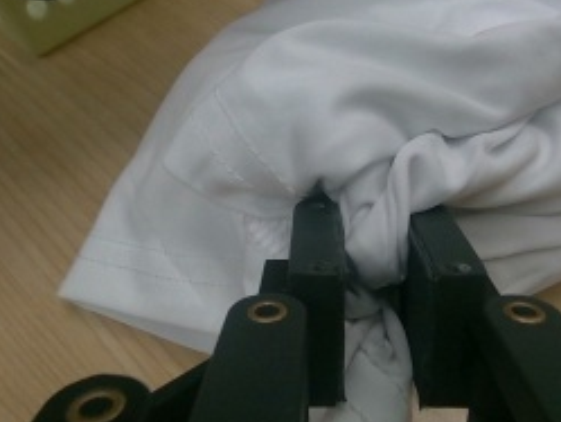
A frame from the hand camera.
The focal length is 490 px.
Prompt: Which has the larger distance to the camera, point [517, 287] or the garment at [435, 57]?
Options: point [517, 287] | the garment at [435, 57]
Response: point [517, 287]

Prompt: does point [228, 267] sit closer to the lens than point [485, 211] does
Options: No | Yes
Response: No

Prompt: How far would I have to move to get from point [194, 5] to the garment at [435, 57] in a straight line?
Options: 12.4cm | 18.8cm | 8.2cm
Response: 18.8cm

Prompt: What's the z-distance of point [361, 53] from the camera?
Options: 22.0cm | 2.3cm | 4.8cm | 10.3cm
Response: 10.3cm

